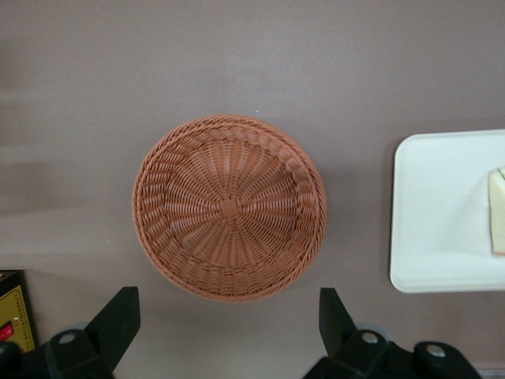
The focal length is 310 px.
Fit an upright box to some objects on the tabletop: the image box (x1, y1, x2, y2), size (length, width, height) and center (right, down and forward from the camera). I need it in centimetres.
1. brown wicker basket: [133, 114, 327, 302], [28.0, 28.0, 6.1], [-3.4, 3.2, 48.1] cm

